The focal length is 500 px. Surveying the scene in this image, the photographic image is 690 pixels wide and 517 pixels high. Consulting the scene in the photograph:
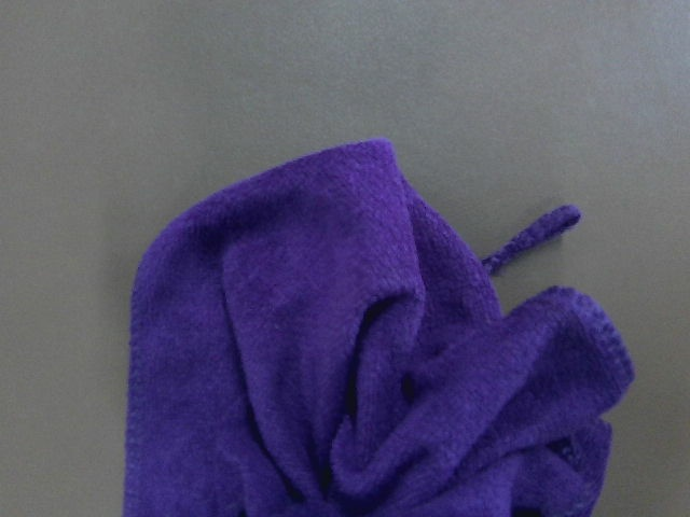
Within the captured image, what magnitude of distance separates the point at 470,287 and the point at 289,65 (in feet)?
0.31

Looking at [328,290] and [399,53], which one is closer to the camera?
[328,290]

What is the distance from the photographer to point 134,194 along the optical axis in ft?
0.54

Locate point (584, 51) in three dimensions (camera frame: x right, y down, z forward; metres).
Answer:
(0.083, -0.072, 0.173)

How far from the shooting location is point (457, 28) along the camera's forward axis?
17.0 centimetres

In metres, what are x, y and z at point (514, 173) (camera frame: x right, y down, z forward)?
(0.058, -0.029, 0.172)

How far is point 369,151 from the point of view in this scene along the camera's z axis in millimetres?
144

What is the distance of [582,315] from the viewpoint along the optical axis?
0.13 m

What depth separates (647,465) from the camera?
0.574 ft

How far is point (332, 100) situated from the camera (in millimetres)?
167

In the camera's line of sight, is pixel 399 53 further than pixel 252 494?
Yes

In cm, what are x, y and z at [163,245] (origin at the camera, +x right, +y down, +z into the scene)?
(-5.2, -0.3, 14.3)

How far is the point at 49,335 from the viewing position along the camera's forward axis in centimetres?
16.1

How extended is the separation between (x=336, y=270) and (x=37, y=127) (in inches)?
4.36

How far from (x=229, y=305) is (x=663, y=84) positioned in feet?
0.55

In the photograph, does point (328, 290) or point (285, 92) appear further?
point (285, 92)

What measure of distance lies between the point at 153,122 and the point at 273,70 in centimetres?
4.3

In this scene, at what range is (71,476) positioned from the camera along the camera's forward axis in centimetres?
16.2

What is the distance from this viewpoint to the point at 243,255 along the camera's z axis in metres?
0.14

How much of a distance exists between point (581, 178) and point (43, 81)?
183 millimetres

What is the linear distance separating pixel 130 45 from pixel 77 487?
0.478 ft
